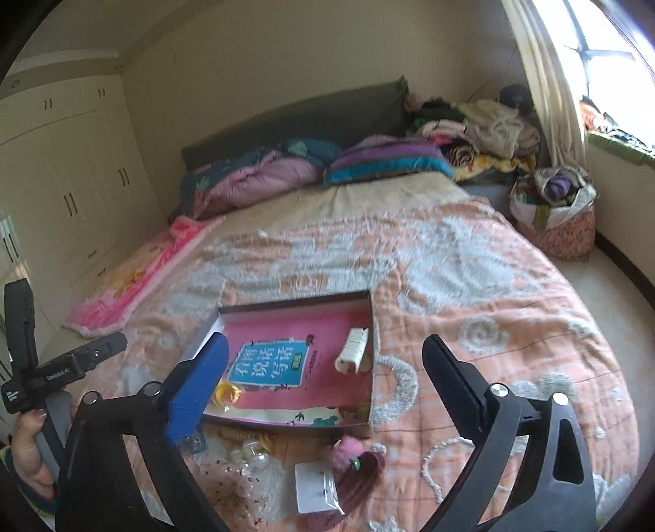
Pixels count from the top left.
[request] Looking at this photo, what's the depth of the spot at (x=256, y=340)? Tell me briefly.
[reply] 40.6 cm, roughly.
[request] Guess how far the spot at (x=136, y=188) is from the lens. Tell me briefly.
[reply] The depth is 215.2 cm.
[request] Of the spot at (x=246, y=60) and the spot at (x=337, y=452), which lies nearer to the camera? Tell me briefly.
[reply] Looks like the spot at (x=337, y=452).
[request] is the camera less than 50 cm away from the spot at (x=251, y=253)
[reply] No
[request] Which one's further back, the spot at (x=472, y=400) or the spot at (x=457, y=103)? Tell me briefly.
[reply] The spot at (x=457, y=103) is further away.
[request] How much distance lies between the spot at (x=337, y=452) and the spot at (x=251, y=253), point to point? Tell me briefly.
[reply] Close to 60.9 cm.
